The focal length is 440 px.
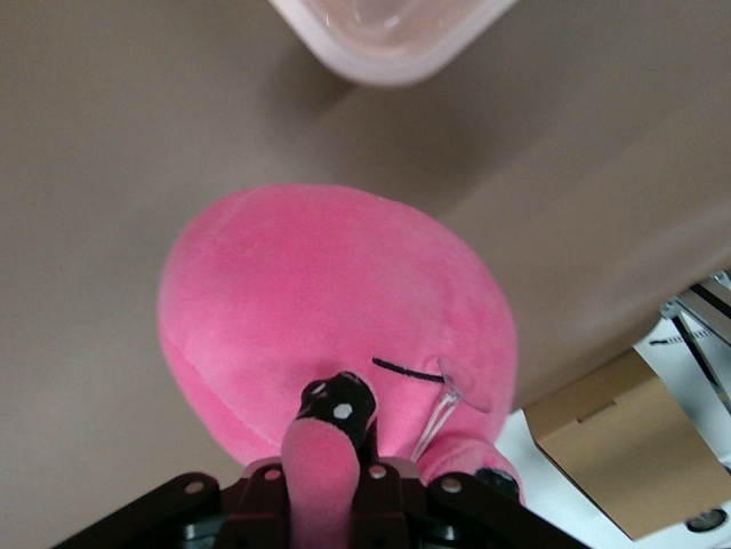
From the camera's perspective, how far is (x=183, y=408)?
0.587 meters

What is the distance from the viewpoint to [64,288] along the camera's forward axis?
500mm

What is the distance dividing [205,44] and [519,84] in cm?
28.7

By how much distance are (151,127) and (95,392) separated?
363 mm

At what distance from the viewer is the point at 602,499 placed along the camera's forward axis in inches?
24.05

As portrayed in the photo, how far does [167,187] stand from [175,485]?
0.399 metres

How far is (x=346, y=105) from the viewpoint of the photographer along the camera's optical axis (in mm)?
415

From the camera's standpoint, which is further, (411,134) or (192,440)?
(192,440)

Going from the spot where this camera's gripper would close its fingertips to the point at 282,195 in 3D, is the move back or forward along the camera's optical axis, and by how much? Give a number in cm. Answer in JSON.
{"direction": "forward", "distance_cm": 3.7}

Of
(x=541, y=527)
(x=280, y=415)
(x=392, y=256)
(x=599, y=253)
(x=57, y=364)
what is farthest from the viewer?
(x=57, y=364)

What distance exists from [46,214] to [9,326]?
167mm

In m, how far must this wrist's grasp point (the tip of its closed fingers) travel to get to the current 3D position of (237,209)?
0.120

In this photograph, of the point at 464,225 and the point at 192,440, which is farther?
the point at 192,440

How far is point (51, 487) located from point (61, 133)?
54.0 cm

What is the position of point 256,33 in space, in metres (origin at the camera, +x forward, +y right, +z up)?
(0.386, -0.098, 0.213)

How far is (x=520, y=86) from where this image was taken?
410 millimetres

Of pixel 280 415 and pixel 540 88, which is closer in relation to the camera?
pixel 280 415

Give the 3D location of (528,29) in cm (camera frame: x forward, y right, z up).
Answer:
(38.8, 14.2, 21.8)

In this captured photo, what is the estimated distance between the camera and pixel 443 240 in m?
0.185

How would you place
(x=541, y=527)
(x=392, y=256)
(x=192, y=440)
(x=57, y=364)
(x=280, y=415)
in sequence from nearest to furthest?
(x=541, y=527) < (x=280, y=415) < (x=392, y=256) < (x=57, y=364) < (x=192, y=440)

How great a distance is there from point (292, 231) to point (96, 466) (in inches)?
24.17

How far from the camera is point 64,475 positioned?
0.643 meters

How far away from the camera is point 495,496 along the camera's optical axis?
104mm

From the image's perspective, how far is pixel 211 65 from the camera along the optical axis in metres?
0.397

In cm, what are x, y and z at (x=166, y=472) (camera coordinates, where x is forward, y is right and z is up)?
(64.4, -29.7, -28.9)

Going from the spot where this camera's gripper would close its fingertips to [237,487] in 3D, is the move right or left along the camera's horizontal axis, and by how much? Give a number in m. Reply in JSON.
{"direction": "left", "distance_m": 0.024}

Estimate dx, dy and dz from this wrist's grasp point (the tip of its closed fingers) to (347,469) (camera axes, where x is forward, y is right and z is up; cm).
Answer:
(-6.0, 0.6, 1.4)
